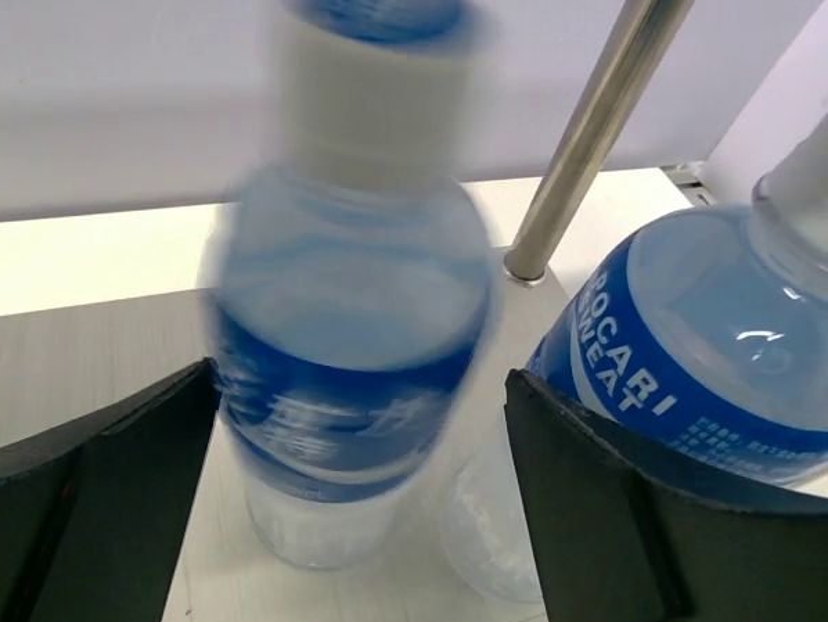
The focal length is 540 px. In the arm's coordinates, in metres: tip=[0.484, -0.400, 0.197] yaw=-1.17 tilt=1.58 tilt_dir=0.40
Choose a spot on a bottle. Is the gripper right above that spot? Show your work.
Bottle: at (339, 427)
Going straight down, the gripper lands at: (325, 517)
Gap right in the image ≈ -0.006 m, after correcting for the viewing angle (in raw pixels, the point is right of the landing spot)
Gap up in the image ≈ -0.026 m, after correcting for the viewing angle (in raw pixels, the point is above the landing spot)
Image right, in the arm's axes = (cos(yaw), sin(yaw)) = (cos(-1.17), sin(-1.17)) = (0.390, -0.921)
Image up, in the arm's axes = (-sin(yaw), cos(yaw)) = (0.921, 0.390)
Move = gap right * image right + gap up * image up = -0.006 * (0.390, -0.921) + (-0.026) * (0.921, 0.390) = (-0.026, -0.005) m
New position = tip + move = (0.484, -0.400) + (-0.026, -0.005) = (0.458, -0.405) m
Distance to move = sqrt((-0.026)^2 + (-0.005)^2) = 0.026 m
Lined up (within 0.02 m)? 0.026 >= 0.02, so no
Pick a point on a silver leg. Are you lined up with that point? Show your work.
Silver leg: at (657, 6)
Going straight down, the gripper lands at: (325, 517)
Gap right in the image ≈ 0.099 m
Gap up in the image ≈ 0.142 m
Image right, in the arm's axes = (cos(yaw), sin(yaw)) = (cos(-1.17), sin(-1.17)) = (0.390, -0.921)
Image up, in the arm's axes = (-sin(yaw), cos(yaw)) = (0.921, 0.390)
Move = gap right * image right + gap up * image up = 0.099 * (0.390, -0.921) + 0.142 * (0.921, 0.390) = (0.169, -0.036) m
New position = tip + move = (0.484, -0.400) + (0.169, -0.036) = (0.653, -0.436) m
Distance to move = sqrt(0.169^2 + (-0.036)^2) = 0.173 m
Lined up (within 0.02 m)? 0.173 >= 0.02, so no
